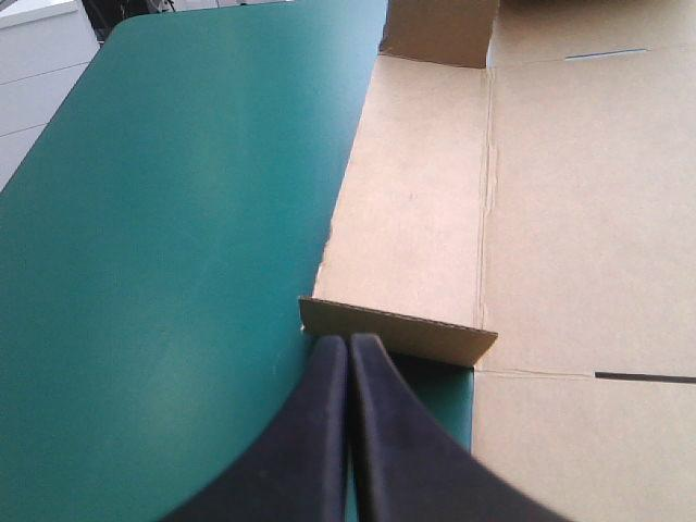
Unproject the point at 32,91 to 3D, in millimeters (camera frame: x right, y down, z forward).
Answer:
(-852, -390, 1487)

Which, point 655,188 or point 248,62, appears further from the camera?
point 248,62

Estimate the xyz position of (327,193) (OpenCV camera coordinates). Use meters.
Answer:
(-0.012, -0.031, 0.399)

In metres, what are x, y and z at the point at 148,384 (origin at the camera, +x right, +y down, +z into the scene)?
(-0.105, 0.081, 0.292)

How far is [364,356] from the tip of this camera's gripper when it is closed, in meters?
0.018

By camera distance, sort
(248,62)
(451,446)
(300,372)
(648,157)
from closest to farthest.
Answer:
(451,446) → (300,372) → (648,157) → (248,62)

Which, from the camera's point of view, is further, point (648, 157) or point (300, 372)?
point (648, 157)

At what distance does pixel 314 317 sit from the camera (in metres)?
0.289

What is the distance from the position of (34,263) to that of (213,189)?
13.0 cm

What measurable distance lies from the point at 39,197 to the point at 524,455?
382 mm

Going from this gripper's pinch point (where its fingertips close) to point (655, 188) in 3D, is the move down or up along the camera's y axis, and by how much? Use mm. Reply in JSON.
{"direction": "up", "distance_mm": 64}

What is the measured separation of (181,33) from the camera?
0.620 metres

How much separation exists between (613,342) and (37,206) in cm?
40.2

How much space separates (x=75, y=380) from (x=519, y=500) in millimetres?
293

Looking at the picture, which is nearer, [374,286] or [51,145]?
[374,286]

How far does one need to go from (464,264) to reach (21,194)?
1.122 ft

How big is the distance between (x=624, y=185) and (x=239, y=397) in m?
0.300

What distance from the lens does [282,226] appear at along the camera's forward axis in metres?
0.376

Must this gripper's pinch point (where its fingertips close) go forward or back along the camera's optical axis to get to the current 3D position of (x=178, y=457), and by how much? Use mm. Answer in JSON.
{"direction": "forward", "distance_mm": 142}

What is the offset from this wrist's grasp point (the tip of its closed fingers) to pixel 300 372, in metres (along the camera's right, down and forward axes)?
(-0.025, 0.043, 0.171)

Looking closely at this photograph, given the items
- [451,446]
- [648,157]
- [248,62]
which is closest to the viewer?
[451,446]

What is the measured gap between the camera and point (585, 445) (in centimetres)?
25.4

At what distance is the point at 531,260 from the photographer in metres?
0.338

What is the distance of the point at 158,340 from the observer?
12.29 inches

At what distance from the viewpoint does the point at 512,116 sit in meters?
0.448

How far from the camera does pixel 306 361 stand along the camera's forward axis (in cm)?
29.6

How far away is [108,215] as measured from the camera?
39.6cm
